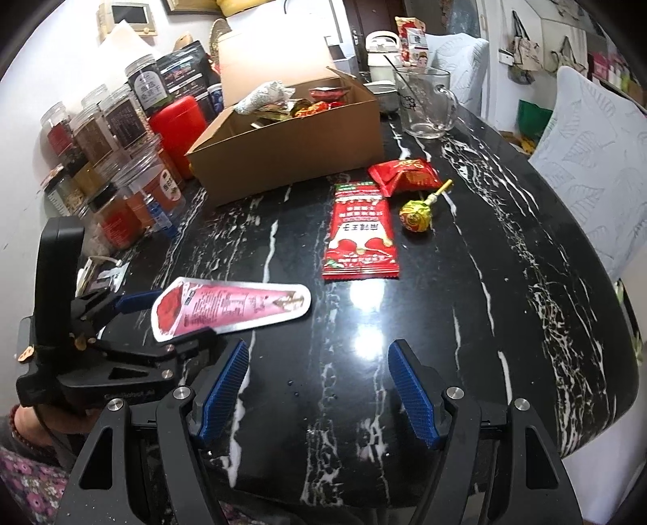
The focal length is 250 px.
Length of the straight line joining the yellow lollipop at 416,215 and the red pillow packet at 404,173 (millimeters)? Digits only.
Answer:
60
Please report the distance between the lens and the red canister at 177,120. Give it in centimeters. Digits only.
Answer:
31.6
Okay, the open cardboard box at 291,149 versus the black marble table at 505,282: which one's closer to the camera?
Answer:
black marble table
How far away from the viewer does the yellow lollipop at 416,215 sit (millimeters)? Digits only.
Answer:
193
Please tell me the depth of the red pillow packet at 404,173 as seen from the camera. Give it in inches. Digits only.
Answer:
8.8
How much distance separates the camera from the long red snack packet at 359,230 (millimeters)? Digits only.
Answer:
213
